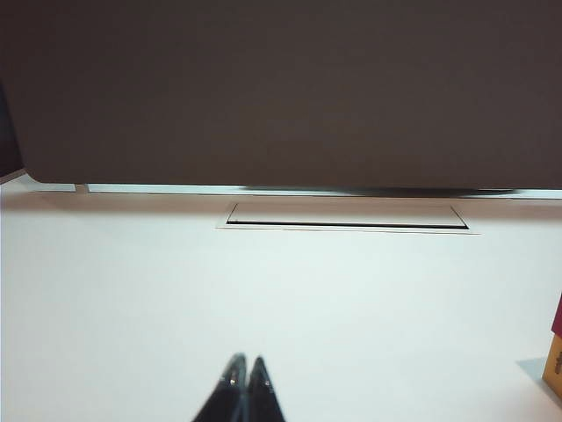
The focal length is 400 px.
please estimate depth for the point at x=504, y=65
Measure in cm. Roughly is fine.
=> 61 centimetres
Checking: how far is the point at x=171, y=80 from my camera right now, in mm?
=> 668 millimetres
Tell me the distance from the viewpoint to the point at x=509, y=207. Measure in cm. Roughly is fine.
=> 69 centimetres
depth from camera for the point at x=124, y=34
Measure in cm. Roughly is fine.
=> 64 centimetres
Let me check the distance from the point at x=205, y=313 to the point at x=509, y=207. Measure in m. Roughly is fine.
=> 0.55 metres
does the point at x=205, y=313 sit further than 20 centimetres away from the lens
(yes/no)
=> yes
